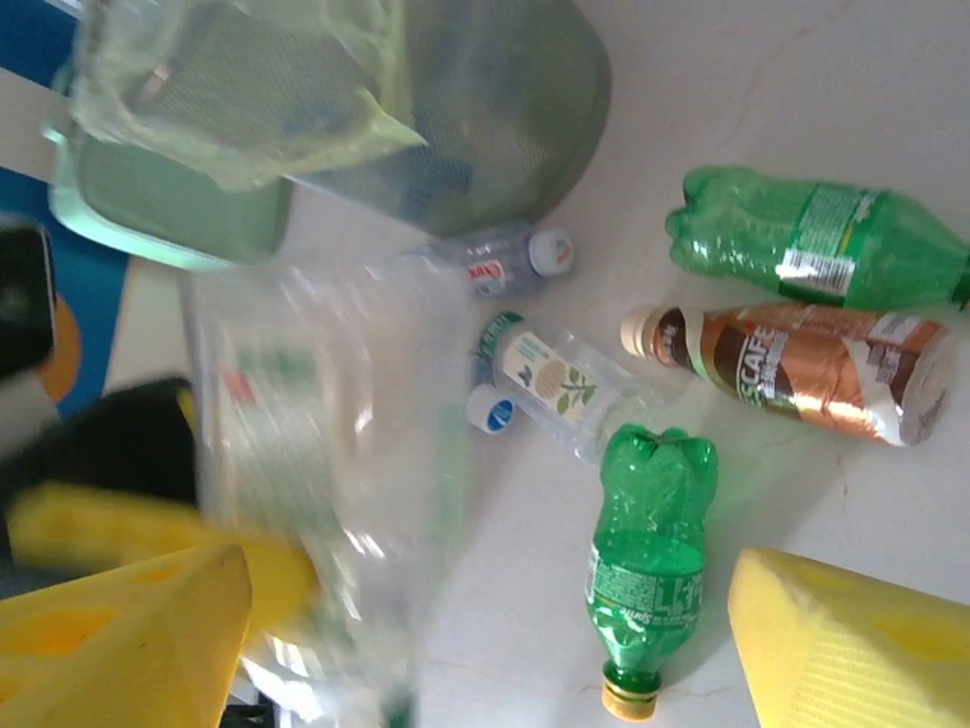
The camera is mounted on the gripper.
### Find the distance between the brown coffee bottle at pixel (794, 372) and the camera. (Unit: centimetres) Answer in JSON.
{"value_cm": 27.5}

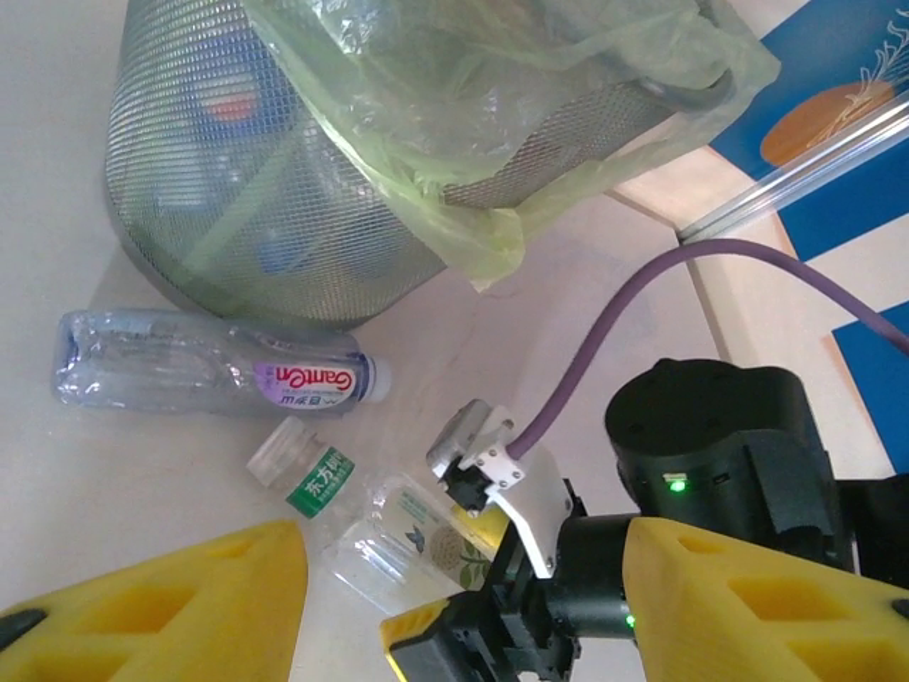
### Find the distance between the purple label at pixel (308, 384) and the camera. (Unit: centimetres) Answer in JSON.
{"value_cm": 32.2}

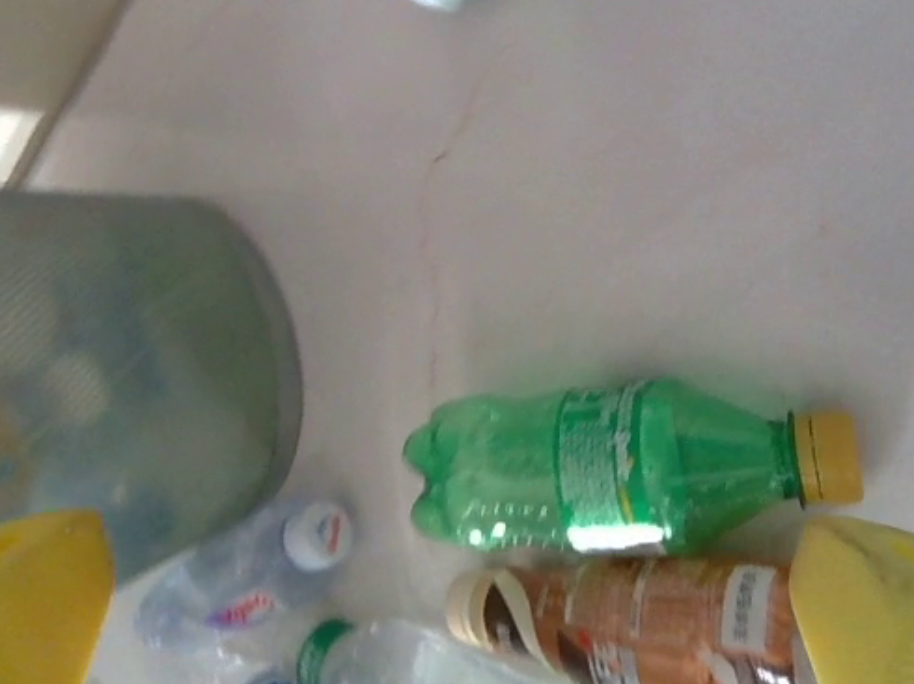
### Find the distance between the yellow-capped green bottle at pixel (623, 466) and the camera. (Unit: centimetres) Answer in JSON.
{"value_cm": 24.3}

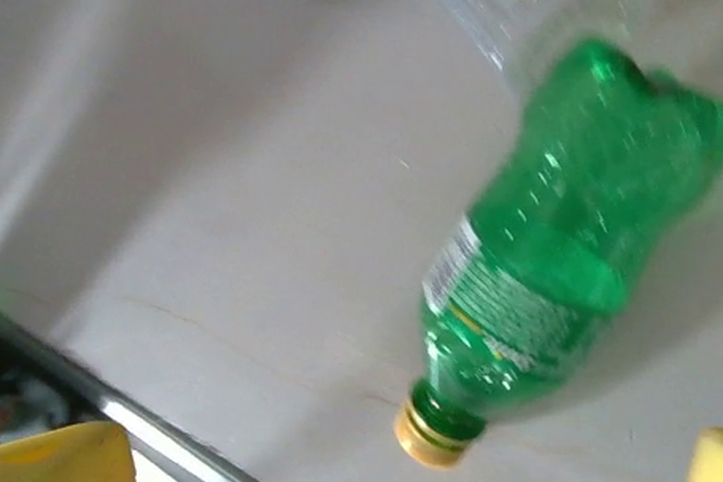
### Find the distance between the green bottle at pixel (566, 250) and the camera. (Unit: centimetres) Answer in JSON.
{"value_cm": 18.5}

